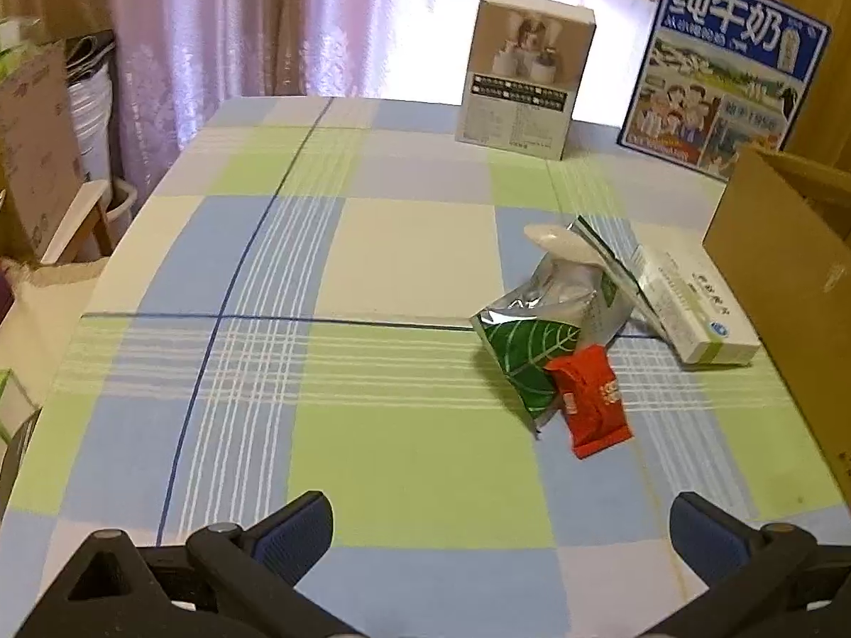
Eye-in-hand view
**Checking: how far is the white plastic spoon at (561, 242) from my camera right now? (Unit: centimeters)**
36.4

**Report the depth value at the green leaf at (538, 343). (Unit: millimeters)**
320

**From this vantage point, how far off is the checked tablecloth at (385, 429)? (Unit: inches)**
11.9

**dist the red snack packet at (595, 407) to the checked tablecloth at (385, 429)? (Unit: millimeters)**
123

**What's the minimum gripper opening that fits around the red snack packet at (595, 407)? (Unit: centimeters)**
3.7

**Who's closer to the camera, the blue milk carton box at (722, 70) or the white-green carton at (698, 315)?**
white-green carton

